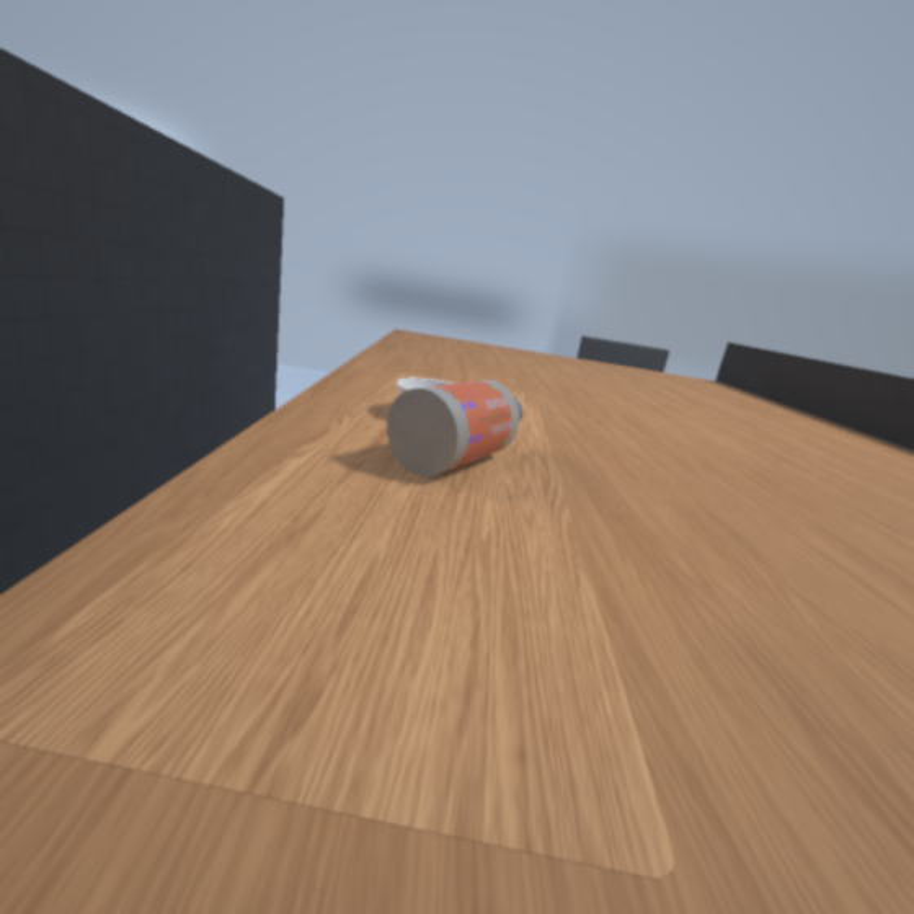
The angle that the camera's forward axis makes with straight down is 71 deg.
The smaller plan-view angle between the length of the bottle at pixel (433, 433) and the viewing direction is 31 deg.
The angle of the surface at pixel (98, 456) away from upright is 0 deg.
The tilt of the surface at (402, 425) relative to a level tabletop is 90 deg.
